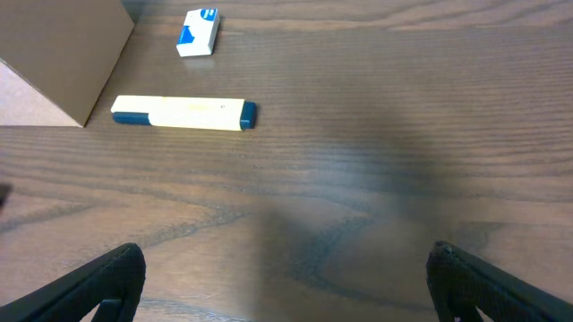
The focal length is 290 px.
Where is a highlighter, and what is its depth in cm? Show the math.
Location: (158, 111)
Opposite edges: (111, 110), (256, 115)
Size in the image = √((256 − 111)² + (115 − 110)²) = 145 px
Physical size ≈ 11.9 cm
Depth = focal length × physical size ÷ size in the image = 290 × 11.9 ÷ 145 = 23.8 cm
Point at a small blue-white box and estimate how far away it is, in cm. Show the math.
Location: (198, 35)
Opposite edges: (182, 28), (215, 36)
Size in the image = √((215 − 182)² + (36 − 28)²) = 34 px
Physical size ≈ 3.3 cm
Depth = focal length × physical size ÷ size in the image = 290 × 3.3 ÷ 34 = 28.1 cm
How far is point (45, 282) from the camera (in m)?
0.185
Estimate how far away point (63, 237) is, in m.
0.198
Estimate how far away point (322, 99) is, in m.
0.235
